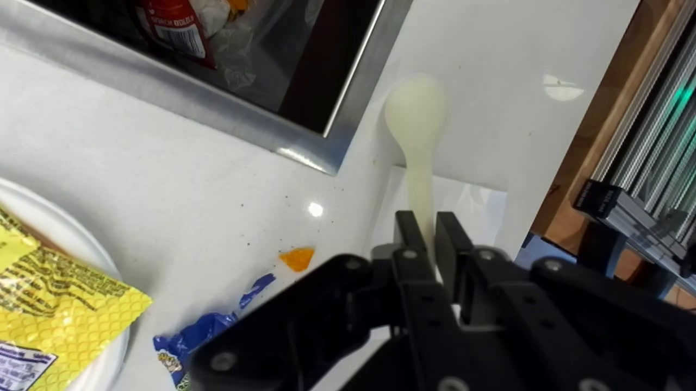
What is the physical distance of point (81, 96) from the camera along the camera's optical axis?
161 mm

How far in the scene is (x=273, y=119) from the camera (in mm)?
202

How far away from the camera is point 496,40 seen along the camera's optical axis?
264 mm

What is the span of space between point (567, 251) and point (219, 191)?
1.446 feet

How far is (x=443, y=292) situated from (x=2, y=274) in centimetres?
16.5

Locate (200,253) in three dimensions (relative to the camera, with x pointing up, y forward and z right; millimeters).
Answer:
(-29, 205, -77)

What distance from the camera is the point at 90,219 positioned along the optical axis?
0.175 meters

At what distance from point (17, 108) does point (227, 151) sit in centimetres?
8.1

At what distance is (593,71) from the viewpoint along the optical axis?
12.84 inches

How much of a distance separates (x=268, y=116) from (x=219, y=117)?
2.4 centimetres

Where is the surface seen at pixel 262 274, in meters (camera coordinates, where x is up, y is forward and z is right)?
(-0.044, 0.227, -0.050)

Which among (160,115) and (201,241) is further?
(201,241)

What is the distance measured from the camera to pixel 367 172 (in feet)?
0.797

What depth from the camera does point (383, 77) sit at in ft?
0.752

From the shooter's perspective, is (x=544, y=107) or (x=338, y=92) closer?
(x=338, y=92)

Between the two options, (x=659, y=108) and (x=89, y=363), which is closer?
(x=89, y=363)

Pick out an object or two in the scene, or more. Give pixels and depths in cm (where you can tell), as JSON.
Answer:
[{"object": "white napkin", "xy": [473, 208], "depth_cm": 29.5}, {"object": "yellow packet", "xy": [71, 304], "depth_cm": 16.7}, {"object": "orange chip", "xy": [297, 259], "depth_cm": 23.6}, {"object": "white plate", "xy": [104, 255], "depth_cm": 16.9}, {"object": "blue wrapper", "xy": [204, 332]}, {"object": "pale cream spoon", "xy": [416, 111]}]

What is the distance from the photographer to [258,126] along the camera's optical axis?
0.199 meters
